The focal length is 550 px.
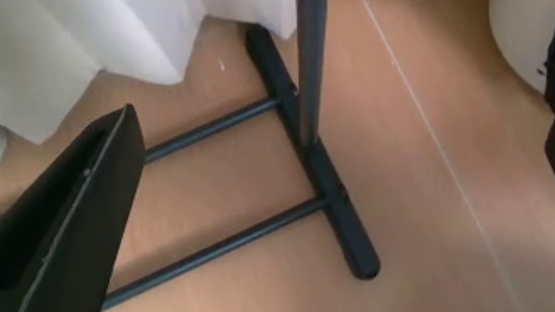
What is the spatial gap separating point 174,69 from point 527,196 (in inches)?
21.18

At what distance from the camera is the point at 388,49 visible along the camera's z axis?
2.813 ft

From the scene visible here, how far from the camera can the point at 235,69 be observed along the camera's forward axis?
0.86m

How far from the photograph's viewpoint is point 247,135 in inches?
32.71

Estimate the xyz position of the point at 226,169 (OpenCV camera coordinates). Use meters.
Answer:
(-0.074, 0.019, 0.820)

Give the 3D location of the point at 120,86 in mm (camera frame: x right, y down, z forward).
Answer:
(-237, -106, 850)

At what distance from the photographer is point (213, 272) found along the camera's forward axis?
78.7 centimetres

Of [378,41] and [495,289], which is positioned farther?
[378,41]

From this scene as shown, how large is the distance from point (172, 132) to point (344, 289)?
0.34 m

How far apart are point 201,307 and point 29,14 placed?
0.43 m

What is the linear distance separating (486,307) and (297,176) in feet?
1.06

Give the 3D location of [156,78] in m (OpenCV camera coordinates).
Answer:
(-0.170, -0.110, 0.786)

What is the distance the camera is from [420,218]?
79.1cm

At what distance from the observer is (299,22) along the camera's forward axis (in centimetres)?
41.1

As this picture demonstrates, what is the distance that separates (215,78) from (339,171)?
0.24 metres

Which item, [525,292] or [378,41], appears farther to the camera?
[378,41]

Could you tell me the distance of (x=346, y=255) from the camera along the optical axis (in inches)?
30.16

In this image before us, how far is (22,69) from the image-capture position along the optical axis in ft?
2.20

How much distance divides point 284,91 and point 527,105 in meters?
0.37

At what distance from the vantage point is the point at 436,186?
0.80 m
